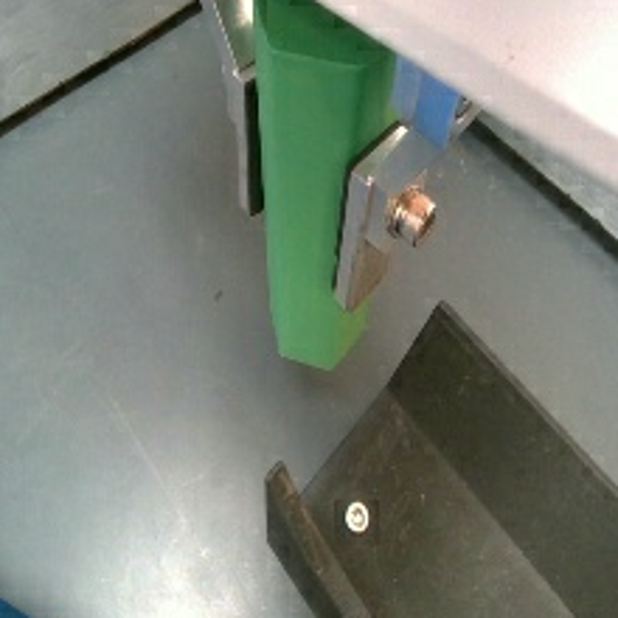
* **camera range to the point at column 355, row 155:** 12 centimeters.
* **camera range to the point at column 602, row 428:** 22 centimeters.
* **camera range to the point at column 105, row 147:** 27 centimeters.
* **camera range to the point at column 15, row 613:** 16 centimeters.
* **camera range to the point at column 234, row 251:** 24 centimeters.
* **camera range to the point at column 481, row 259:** 26 centimeters.
